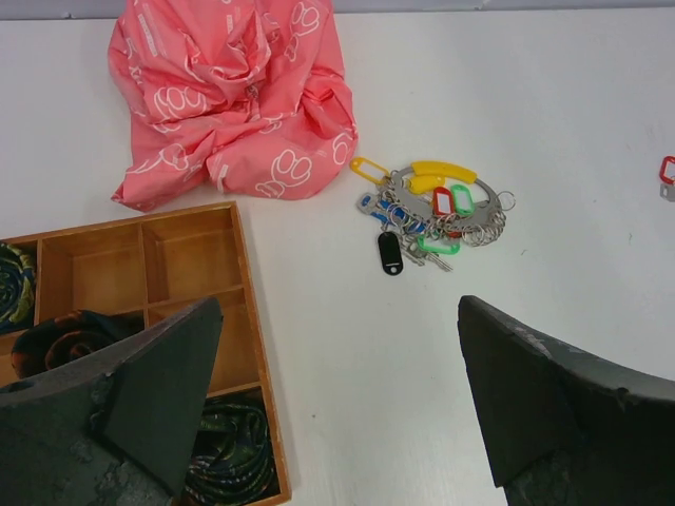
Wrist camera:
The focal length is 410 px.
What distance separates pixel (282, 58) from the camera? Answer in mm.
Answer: Its depth is about 473mm.
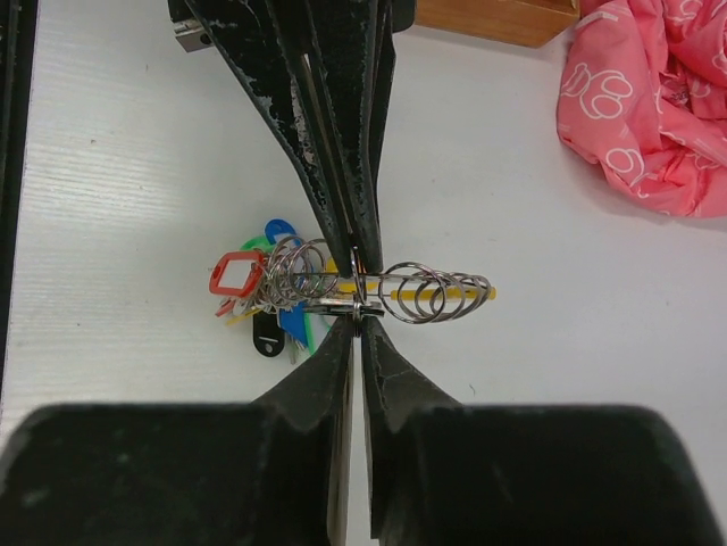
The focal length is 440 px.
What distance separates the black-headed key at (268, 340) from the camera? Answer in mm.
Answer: Its depth is about 280mm.
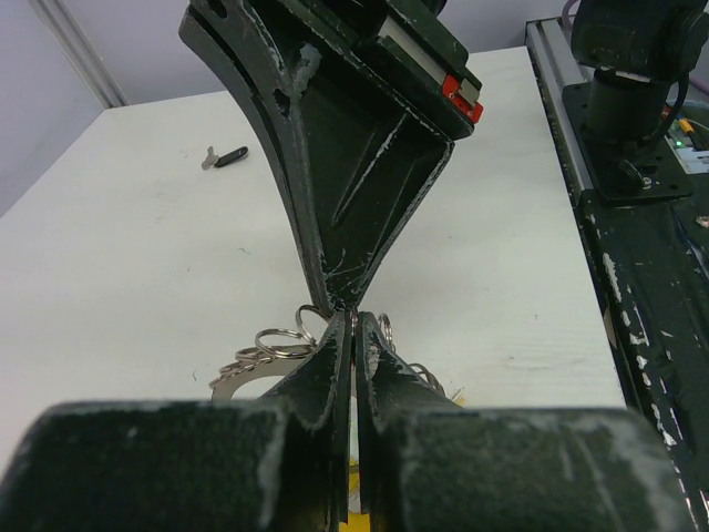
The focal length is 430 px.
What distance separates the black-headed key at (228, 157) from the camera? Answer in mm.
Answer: Its depth is about 543mm.
